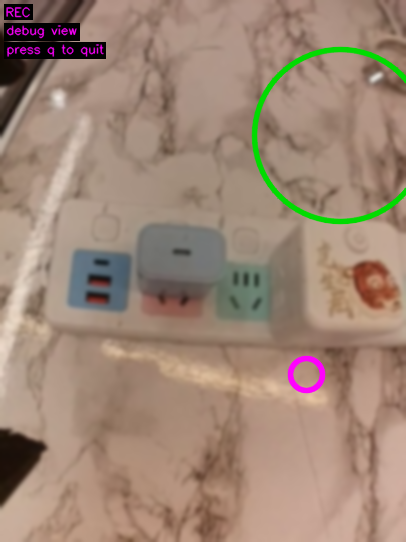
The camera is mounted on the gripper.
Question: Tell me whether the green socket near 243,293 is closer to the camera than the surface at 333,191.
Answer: yes

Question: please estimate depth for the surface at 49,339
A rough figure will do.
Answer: About 23cm from the camera.

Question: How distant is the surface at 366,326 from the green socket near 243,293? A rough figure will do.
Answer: ~8cm

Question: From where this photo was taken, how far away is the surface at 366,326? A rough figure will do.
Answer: Roughly 17cm.

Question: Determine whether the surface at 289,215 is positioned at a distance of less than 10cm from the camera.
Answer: no

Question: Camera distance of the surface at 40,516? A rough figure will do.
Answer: It's 20cm away.

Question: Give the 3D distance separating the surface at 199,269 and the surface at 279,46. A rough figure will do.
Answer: It comes to 26cm.

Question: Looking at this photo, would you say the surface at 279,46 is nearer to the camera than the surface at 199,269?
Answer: no

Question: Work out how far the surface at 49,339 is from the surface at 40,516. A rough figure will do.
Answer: ~12cm

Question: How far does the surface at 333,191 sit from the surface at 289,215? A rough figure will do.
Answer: Around 5cm.

